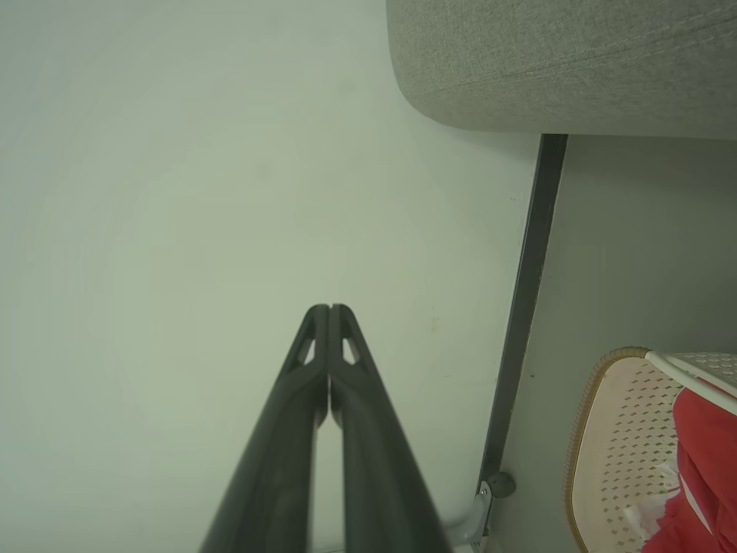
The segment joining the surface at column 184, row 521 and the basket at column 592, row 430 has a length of 854 mm.
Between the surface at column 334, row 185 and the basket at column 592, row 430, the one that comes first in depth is the basket at column 592, row 430.
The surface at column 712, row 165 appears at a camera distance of 436 mm.
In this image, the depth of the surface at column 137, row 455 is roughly 693 mm.
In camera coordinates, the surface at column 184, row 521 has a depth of 788 mm.
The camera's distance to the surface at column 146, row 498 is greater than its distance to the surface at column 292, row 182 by 163 mm.
